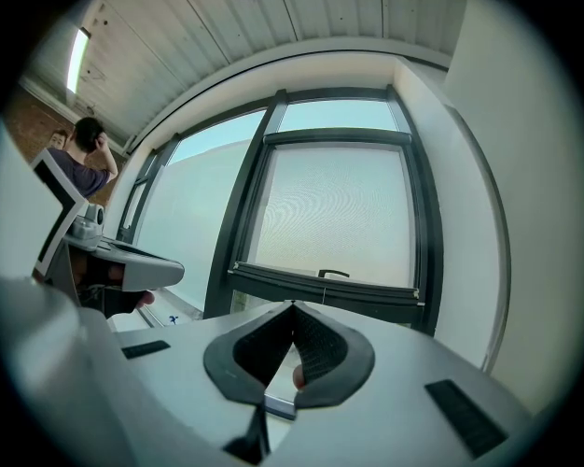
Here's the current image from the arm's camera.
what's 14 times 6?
84
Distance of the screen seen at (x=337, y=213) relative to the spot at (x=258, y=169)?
19.1 in.
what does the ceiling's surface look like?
it's pale with long ridges and seams running across it.
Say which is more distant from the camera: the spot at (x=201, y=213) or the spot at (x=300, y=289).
The spot at (x=201, y=213).
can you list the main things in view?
gripper jaws, windows, ceiling, a light, walls, people
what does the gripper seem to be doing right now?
nothing clear, just facing a window
